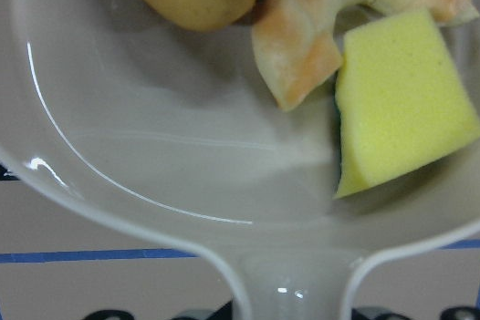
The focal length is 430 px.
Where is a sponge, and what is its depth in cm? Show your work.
Location: (407, 110)
Edge pixels: (350, 30), (413, 170)
Apparent size = sqrt((413 - 350)^2 + (170 - 30)^2) = 154 px
True size: about 6.5 cm
Distance from the camera = focal length * true size / apparent size = 430 * 6.5 / 154 = 18.1 cm
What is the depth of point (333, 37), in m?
0.181
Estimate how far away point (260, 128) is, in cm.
19.5
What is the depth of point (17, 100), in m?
0.161
